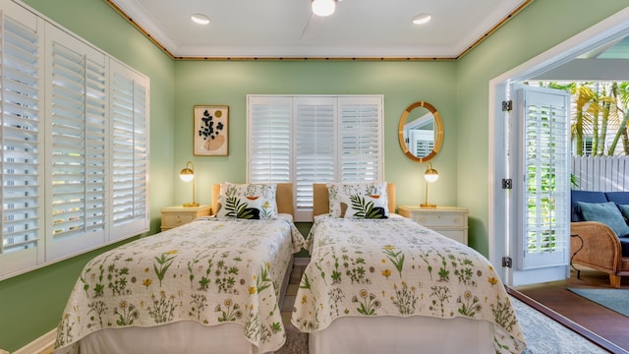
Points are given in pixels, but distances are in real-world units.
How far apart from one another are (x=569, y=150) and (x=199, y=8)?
4379 mm

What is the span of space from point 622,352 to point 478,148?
210cm

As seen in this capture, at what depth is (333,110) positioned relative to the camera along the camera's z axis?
3.58 meters

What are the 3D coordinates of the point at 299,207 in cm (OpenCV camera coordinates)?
(-21, 42, 354)

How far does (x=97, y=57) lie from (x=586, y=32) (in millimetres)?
3901

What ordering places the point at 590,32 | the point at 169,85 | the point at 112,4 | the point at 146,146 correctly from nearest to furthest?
the point at 590,32, the point at 112,4, the point at 146,146, the point at 169,85

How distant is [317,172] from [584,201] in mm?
3579

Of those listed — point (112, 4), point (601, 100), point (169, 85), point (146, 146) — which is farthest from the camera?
point (601, 100)

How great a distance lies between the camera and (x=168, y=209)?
3.10 metres

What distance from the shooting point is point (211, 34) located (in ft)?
10.6

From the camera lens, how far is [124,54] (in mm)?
2656

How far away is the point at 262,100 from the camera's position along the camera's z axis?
3570 mm

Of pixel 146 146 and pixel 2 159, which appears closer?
pixel 2 159

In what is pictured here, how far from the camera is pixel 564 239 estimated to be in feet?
9.57

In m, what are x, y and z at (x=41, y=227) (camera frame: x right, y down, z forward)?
(-1.86, 0.34, 1.76)

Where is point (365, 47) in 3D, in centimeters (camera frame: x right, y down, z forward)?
(68, -175, 350)

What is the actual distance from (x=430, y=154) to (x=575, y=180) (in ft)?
8.56

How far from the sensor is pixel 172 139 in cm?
358

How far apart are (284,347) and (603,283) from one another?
141 inches

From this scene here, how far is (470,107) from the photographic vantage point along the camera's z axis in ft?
11.0

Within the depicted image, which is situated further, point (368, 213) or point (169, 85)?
point (169, 85)

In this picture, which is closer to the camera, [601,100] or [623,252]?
[623,252]

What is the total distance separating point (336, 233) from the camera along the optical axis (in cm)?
217
